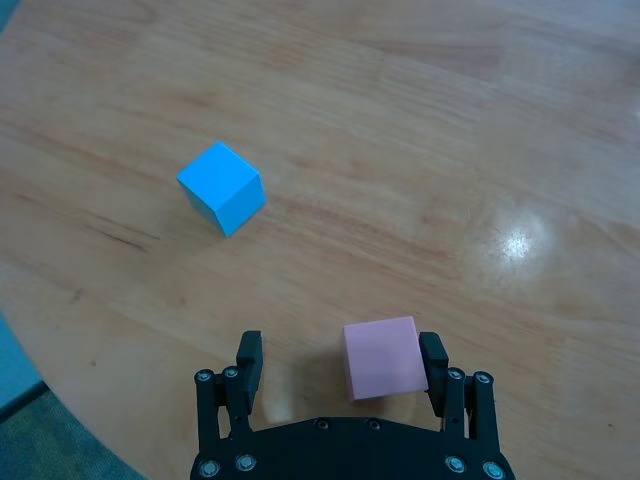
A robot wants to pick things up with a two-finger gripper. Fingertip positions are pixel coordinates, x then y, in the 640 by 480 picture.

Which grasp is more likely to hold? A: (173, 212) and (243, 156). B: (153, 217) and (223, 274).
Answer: A

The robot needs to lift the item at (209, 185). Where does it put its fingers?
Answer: [[161, 224], [287, 170]]

